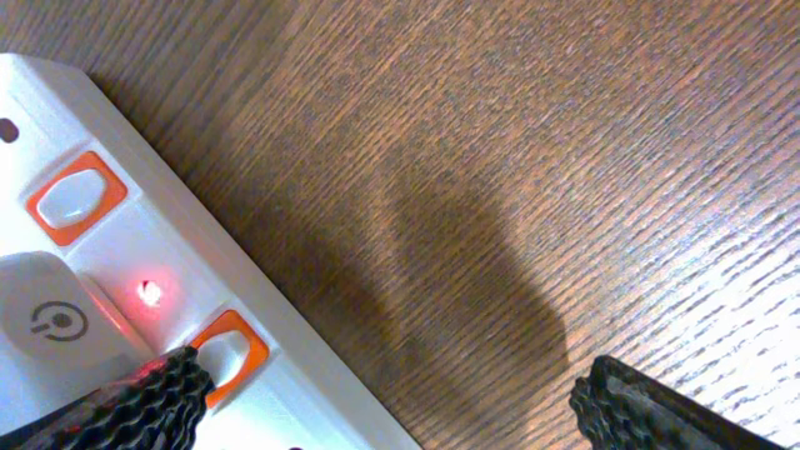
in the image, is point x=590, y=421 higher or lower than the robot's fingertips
lower
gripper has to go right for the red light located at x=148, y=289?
no
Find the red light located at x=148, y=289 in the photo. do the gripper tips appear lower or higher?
lower
